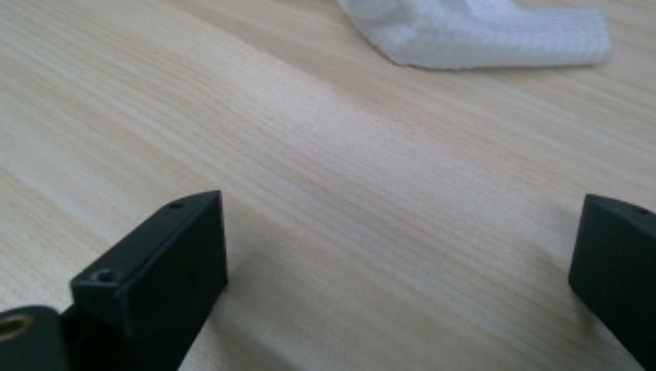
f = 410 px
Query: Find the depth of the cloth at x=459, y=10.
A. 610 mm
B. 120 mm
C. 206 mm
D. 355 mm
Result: B.
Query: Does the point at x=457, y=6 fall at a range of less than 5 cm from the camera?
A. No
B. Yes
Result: A.
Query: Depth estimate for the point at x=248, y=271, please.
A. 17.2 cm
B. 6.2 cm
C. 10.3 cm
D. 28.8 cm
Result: C.
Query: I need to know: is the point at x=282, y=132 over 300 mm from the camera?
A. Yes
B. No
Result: B.
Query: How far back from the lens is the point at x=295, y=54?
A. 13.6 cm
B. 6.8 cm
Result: A.
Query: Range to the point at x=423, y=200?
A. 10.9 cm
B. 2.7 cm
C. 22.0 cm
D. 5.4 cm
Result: A.
